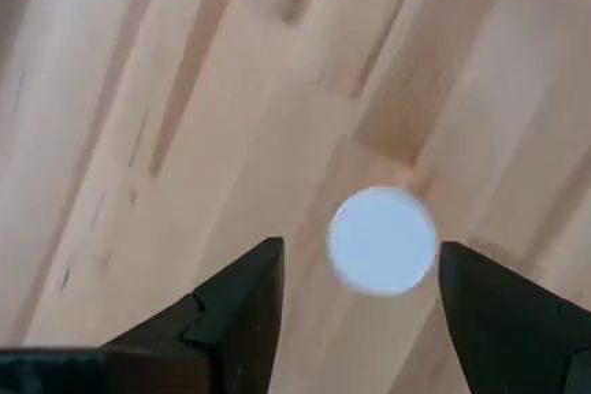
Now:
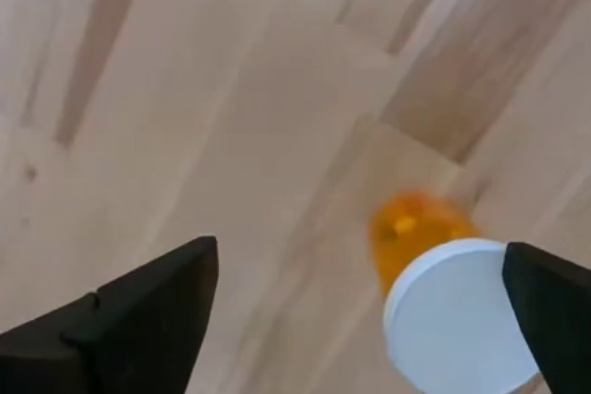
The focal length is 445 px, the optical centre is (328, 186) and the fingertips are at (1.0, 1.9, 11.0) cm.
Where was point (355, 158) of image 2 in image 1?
[338, 167]
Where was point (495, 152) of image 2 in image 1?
[435, 156]
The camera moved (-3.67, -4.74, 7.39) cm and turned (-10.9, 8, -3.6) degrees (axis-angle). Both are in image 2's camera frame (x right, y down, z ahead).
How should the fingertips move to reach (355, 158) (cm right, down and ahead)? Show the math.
Match in image 1: (338, 167)
Lens distortion: small
With the camera's turn undone = (338, 167) rotated by (10.9, -8, 3.6) degrees = (279, 79)
Parallax in y = 79 - 158 = -79 px
Pixels from centre = 79 - 186 = -107 px
Depth = (focal length × move down - pixels from centre × move ahead) / parallax = (445 × (-4.74) - (-107) × 7.39) / (-79) = (-2109.3 - (-790.73)) / (-79) = -1318.57 / (-79) = 16.7 cm
Right of the camera = (x - centre x) × depth / focal length = (355 - 328) × 16.7 / 445 = 1.0 cm
Down from the camera = (y - centre y) × depth / focal length = (158 - 186) × 16.7 / 445 = -1.1 cm
From the fingertips = (right, down, depth) - fingertips = (1.0, -1.1, 16.7) - (1.0, 1.9, 11.0) = (0.0, -3.0, 5.7) cm
Is that point where the fingertips would close? no
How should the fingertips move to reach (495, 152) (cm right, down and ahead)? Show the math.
Match in image 1: (435, 156)
Lens distortion: small
With the camera's turn undone = (435, 156) rotated by (10.9, -8, 3.6) degrees = (377, 75)
Parallax in x = 377 - 495 = -118 px
Pixels from centre = 377 - 328 = 49 px
Depth = (focal length × move right - pixels from centre × move ahead) / parallax = (445 × (-3.67) - 49 × 7.39) / (-118) = (-1633.15 - 362.11) / (-118) = -1995.26 / (-118) = 16.9 cm
Right of the camera = (x - centre x) × depth / focal length = (495 - 328) × 16.9 / 445 = 6.3 cm
Down from the camera = (y - centre y) × depth / focal length = (152 - 186) × 16.9 / 445 = -1.3 cm
From the fingertips = (right, down, depth) - fingertips = (6.3, -1.3, 16.9) - (1.0, 1.9, 11.0) = (5.3, -3.2, 5.9) cm
Is that point where the fingertips would close? no
